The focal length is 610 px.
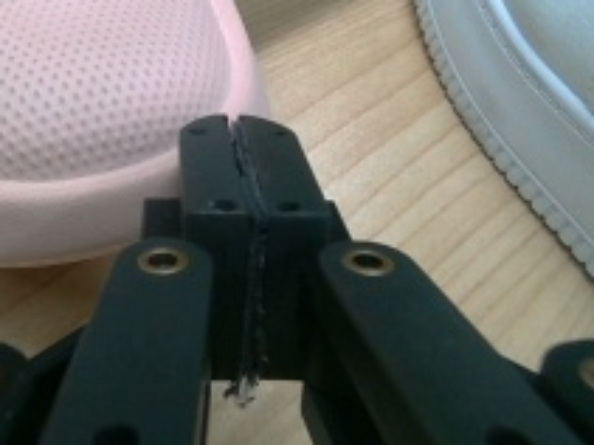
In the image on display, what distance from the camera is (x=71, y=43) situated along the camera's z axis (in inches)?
3.69

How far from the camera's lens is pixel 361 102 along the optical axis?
183 mm

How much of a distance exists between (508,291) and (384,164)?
0.145 feet

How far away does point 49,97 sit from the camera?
3.47 inches

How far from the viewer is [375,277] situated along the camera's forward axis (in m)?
0.074

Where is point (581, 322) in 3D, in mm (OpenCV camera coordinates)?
(69, 24, 167)

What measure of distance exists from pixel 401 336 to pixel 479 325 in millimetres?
99

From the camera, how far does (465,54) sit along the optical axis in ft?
0.612

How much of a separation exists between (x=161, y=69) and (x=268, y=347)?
0.158ft

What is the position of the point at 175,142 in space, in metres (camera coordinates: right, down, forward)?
(-0.020, -0.013, 0.098)

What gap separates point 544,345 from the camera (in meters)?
0.161

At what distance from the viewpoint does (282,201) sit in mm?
81

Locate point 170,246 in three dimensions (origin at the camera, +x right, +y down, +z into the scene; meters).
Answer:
(-0.016, 0.003, 0.075)

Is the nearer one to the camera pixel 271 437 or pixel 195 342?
pixel 195 342

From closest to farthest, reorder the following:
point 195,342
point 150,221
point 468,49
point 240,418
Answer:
1. point 195,342
2. point 150,221
3. point 240,418
4. point 468,49

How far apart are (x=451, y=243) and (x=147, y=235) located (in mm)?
102

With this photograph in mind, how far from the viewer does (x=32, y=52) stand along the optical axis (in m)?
0.090

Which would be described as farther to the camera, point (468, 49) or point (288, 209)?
point (468, 49)

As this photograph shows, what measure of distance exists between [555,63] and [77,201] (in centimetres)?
13.0

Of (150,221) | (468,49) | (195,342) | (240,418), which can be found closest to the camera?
(195,342)

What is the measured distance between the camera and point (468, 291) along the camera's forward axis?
0.530 ft

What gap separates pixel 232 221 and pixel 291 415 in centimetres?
6.7

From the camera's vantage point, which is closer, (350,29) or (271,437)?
(271,437)
